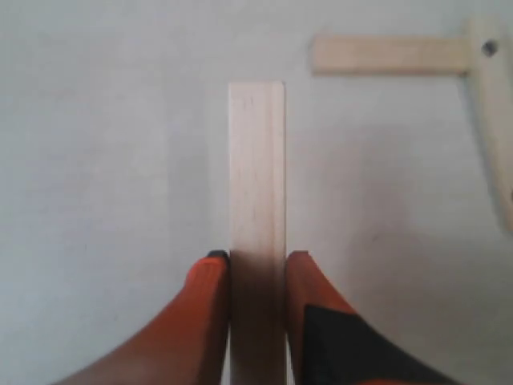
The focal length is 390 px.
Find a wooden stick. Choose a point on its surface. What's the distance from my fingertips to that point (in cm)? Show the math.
Where the fingertips would meet: pixel (261, 279), depth ≈ 12.0 cm
Wooden stick: pixel (257, 103), depth ≈ 10.8 cm
Forward = object depth - fingertip depth = 10.8 - 12.0 = -1.2 cm
Right of the fingertips ≈ -0.1 cm
Down from the fingertips ≈ -5.1 cm
Straight-line distance = sqrt(forward^2 + right^2 + down^2) = sqrt((-1.2)^2 + (-0.1)^2 + (-5.1)^2) = 5.2 cm
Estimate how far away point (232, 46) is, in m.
0.20
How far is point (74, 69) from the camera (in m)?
0.20
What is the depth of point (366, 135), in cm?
20.5
